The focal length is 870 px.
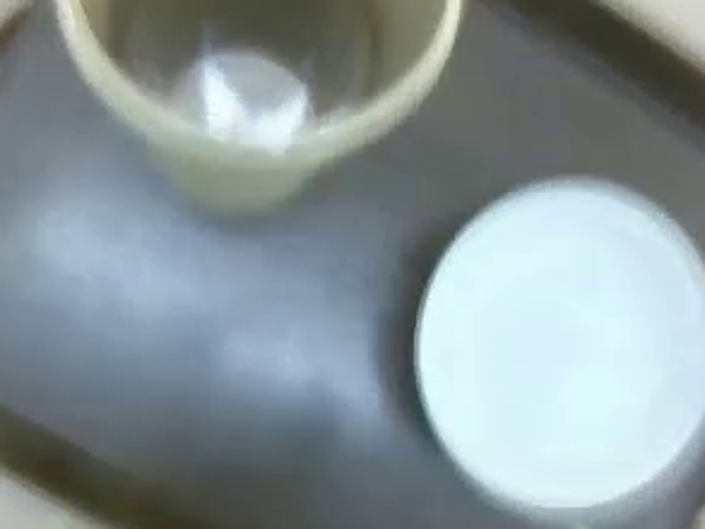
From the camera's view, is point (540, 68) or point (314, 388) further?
point (540, 68)

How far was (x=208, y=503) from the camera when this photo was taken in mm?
325

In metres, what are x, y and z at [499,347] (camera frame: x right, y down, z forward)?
(0.058, 0.032, 0.340)

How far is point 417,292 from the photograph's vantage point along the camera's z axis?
1.134 ft

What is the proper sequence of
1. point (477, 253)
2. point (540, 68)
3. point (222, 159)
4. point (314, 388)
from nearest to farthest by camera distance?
point (222, 159), point (477, 253), point (314, 388), point (540, 68)

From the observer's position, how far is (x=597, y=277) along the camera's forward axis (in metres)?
0.341

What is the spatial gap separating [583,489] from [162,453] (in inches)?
6.21

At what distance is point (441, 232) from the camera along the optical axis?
1.148 ft

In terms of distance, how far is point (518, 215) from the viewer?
0.305 m

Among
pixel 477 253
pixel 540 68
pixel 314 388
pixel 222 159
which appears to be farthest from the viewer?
pixel 540 68

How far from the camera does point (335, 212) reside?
1.123 feet

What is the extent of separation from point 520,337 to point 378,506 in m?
0.087

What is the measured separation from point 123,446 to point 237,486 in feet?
0.152

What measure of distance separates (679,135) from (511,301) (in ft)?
0.382

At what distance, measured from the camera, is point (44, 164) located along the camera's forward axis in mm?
324

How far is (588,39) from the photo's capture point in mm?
363

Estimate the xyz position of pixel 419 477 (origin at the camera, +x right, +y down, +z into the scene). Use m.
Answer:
(0.027, 0.084, 0.340)

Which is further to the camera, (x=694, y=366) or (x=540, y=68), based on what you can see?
(x=540, y=68)

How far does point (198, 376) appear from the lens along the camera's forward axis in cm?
32.8

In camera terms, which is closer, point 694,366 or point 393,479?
point 694,366

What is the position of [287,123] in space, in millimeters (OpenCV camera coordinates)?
(-25, -55, 340)

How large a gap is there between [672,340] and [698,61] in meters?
0.123

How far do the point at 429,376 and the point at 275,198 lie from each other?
90mm
